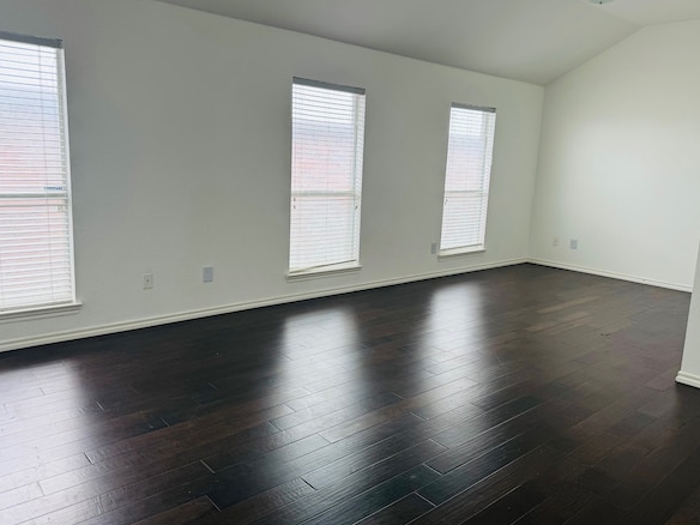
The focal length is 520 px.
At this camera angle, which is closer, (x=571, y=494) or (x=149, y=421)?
(x=571, y=494)

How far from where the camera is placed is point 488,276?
19.6 ft

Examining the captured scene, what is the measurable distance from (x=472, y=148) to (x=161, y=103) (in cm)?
357

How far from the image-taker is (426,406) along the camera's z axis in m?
2.71

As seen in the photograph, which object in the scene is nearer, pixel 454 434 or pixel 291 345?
pixel 454 434

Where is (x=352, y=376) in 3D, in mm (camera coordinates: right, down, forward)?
(18, 667, 3056)

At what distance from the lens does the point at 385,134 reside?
4.93m

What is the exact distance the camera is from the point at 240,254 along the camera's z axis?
13.7 ft

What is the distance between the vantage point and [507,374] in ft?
10.4

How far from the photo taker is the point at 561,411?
272cm

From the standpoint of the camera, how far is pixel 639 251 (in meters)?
5.92

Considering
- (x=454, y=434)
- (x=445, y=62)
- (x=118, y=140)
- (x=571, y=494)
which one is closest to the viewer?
(x=571, y=494)

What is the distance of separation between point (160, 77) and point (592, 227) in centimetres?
512

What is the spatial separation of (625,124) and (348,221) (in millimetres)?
3499

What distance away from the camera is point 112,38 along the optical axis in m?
3.31

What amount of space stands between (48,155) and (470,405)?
2913mm

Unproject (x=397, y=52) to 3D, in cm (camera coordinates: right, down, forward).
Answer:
(44, -195, 480)

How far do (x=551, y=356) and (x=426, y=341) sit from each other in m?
0.84

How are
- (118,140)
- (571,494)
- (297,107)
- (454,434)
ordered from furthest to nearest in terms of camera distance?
1. (297,107)
2. (118,140)
3. (454,434)
4. (571,494)

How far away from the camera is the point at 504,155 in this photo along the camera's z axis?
6268 mm

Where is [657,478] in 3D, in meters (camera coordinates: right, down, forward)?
(1.26, 0.89, 2.15)

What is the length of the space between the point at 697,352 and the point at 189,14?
153 inches
